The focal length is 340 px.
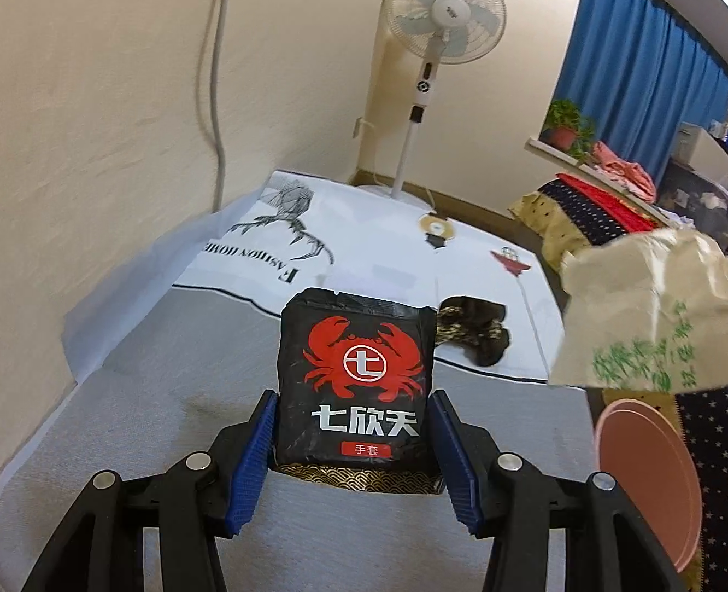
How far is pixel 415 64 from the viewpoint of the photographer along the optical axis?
121.1 cm

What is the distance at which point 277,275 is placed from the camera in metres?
0.357

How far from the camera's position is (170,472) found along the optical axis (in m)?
0.064

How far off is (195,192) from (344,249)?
20.0cm

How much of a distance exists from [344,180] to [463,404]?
120.6 centimetres

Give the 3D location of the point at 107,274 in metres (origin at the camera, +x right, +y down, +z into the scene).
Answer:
(-0.210, -0.020, 0.218)

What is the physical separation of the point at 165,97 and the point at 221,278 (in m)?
0.194

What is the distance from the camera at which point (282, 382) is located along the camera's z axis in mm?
114

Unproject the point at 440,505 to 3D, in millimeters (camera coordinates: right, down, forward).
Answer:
(55, 145, 199)

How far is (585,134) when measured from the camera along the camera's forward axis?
1.442 meters

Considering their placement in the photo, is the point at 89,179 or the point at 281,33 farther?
the point at 281,33

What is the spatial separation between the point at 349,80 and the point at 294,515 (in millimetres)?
1000

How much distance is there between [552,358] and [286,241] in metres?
0.355

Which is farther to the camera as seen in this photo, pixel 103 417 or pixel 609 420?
pixel 609 420

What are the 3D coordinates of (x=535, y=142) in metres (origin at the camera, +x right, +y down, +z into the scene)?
(0.806, -0.727, 1.317)

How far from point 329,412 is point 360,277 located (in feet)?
0.959

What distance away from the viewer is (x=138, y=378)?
0.217m

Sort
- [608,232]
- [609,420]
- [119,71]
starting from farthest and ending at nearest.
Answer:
[608,232]
[609,420]
[119,71]

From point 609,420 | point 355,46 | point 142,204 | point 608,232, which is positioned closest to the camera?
point 142,204

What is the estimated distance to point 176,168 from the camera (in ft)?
0.906

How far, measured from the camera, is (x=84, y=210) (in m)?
0.174

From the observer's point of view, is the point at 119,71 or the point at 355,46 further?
the point at 355,46

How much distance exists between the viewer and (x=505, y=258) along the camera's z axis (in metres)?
0.508
